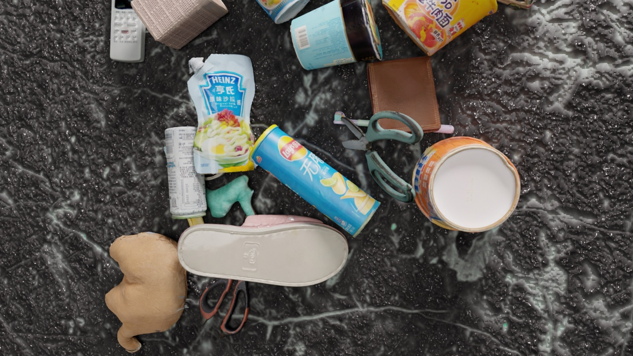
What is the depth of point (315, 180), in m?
0.682
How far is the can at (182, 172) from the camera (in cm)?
73.9
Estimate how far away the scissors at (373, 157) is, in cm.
68.4
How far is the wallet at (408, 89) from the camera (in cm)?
70.1
